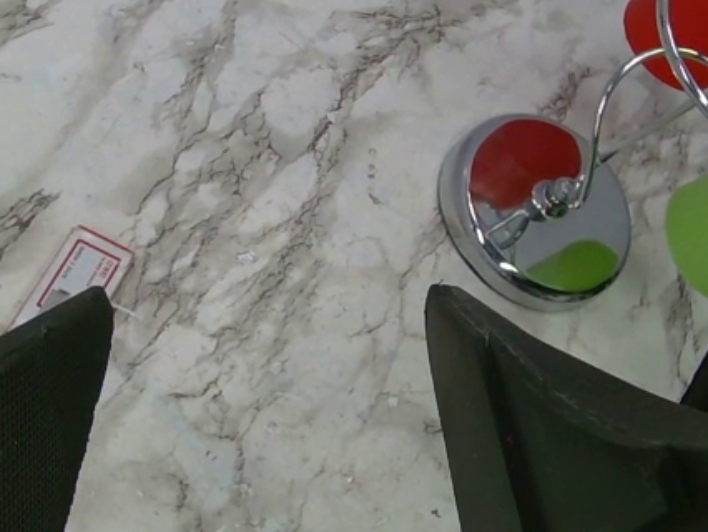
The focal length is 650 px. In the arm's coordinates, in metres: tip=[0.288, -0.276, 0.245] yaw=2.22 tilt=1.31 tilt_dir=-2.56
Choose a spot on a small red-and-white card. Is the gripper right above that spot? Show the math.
Small red-and-white card: at (73, 273)
Where the gripper would land: (171, 425)
Offset right in the picture ≈ -0.059 m
Offset up in the picture ≈ 0.074 m
Picture right, in the arm's axes = (cos(yaw), sin(yaw)) = (cos(2.22), sin(2.22)) = (-0.605, 0.797)
Picture up, in the arm's axes = (-sin(yaw), cos(yaw)) = (-0.797, -0.605)
Move = offset right × picture right + offset up × picture up = -0.059 × (-0.605, 0.797) + 0.074 × (-0.797, -0.605) = (-0.023, -0.092) m
New position = tip + move = (0.288, -0.276) + (-0.023, -0.092) = (0.265, -0.368) m
Distance to move = √((-0.023)² + (-0.092)²) = 0.095 m
Lined up (within 0.02 m)? 0.095 ≥ 0.02, so no
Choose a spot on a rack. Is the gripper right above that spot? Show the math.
Rack: at (687, 82)
Where the gripper would land: (171, 425)
Offset right in the picture ≈ 0.210 m
Offset up in the picture ≈ 0.137 m
Picture right, in the arm's axes = (cos(yaw), sin(yaw)) = (cos(2.22), sin(2.22)) = (-0.605, 0.797)
Picture up, in the arm's axes = (-sin(yaw), cos(yaw)) = (-0.797, -0.605)
Move = offset right × picture right + offset up × picture up = 0.210 × (-0.605, 0.797) + 0.137 × (-0.797, -0.605) = (-0.236, 0.084) m
New position = tip + move = (0.288, -0.276) + (-0.236, 0.084) = (0.052, -0.192) m
Distance to move = √((-0.236)² + 0.084²) = 0.251 m
Lined up (within 0.02 m)? 0.251 ≥ 0.02, so no
